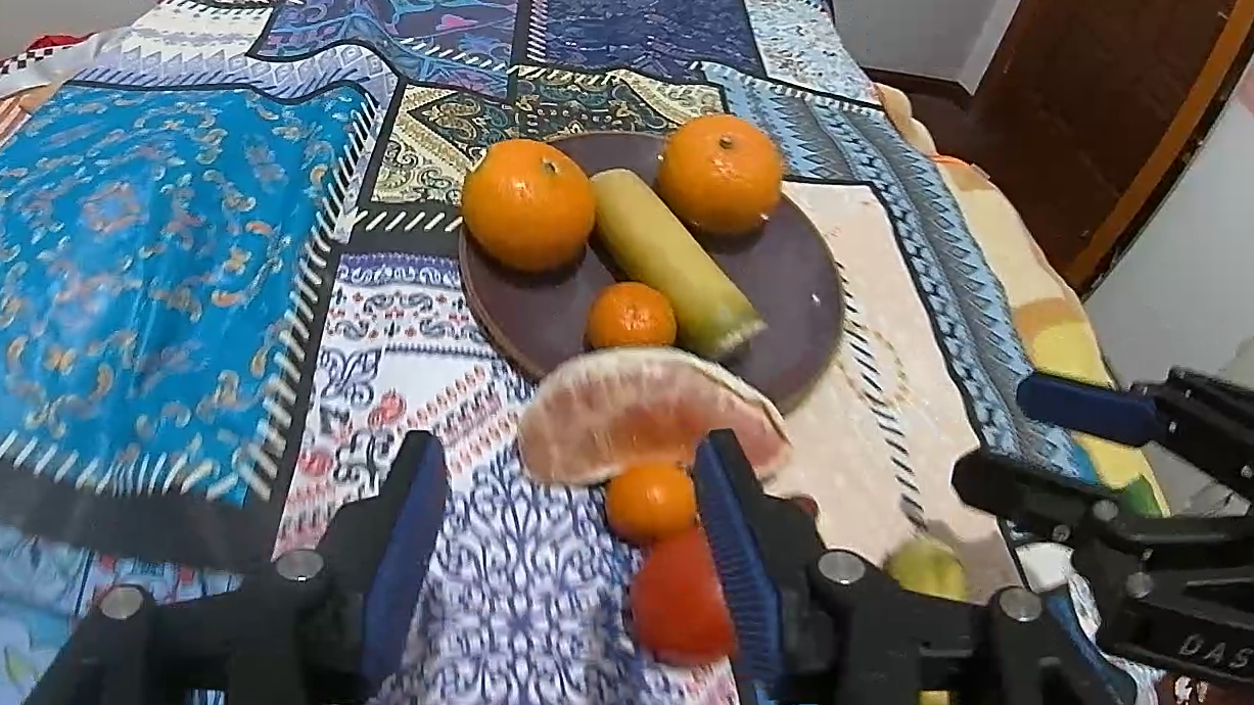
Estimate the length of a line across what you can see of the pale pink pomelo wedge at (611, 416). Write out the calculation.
Actual size ≈ 9.9 cm
Edge pixels: (518, 422), (774, 406)
Size in the image = √((774 − 518)² + (422 − 406)²) = 256 px
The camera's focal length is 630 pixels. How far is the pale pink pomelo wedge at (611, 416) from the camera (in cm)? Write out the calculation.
Depth = focal length × actual size / size in the image = 630 × 9.9 / 256 = 24.4 cm
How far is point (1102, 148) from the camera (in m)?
1.388
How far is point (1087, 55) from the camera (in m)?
1.399
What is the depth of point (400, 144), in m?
0.351
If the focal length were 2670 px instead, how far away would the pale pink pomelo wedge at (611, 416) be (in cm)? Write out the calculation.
Depth = focal length × actual size / size in the image = 2670 × 9.9 / 256 = 103.3 cm
